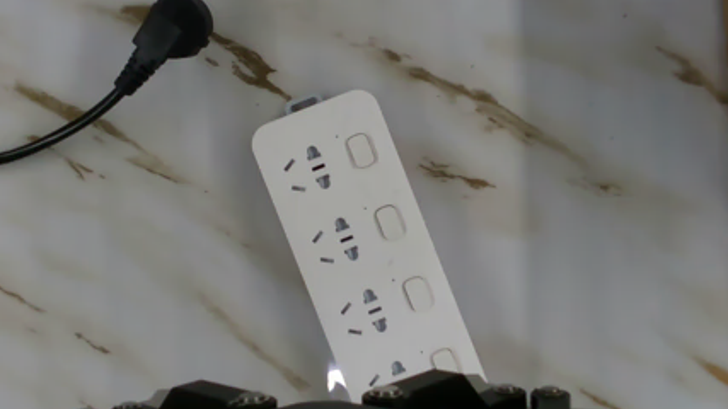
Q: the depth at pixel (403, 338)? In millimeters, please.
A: 421 mm
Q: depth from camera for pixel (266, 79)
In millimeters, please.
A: 438 mm
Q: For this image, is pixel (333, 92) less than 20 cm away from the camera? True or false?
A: False
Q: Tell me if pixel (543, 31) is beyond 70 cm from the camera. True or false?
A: False
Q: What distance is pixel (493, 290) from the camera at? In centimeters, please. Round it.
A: 45 cm
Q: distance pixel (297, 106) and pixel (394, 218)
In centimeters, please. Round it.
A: 9 cm
